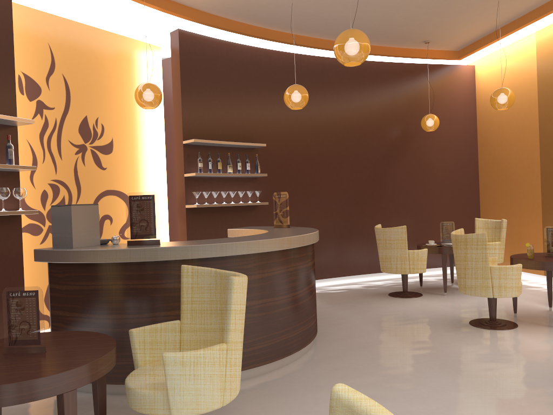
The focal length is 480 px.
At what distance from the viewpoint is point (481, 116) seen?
8759 mm

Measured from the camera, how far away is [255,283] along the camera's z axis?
3.82m

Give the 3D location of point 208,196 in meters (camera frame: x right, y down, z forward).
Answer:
(-0.96, -0.16, 6.76)

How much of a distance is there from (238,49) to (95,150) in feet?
8.46

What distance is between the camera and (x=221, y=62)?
6964mm

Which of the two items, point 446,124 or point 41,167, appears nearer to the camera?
point 41,167

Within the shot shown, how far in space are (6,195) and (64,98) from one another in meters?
1.99

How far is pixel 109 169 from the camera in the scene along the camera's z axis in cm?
642

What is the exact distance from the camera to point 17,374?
6.90ft

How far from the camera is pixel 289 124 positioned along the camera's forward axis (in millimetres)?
7668

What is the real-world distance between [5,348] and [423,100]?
787 cm

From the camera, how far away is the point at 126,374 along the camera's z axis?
354cm

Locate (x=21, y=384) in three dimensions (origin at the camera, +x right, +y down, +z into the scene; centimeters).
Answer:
(-107, 74, 201)

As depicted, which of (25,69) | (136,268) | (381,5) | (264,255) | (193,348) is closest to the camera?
(193,348)

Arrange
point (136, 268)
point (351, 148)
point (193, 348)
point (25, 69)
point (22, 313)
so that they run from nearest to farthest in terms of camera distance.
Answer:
point (22, 313), point (193, 348), point (136, 268), point (25, 69), point (351, 148)

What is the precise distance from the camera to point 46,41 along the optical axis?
227 inches

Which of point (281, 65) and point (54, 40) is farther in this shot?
point (281, 65)

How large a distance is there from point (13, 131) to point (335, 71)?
5158 millimetres

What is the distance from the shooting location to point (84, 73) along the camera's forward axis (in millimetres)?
6169

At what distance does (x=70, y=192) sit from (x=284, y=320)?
3.46 meters

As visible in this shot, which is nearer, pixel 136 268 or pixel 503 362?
pixel 136 268

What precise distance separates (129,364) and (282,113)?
4.99 metres

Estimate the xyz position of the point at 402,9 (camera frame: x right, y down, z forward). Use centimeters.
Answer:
(175, -274, 664)
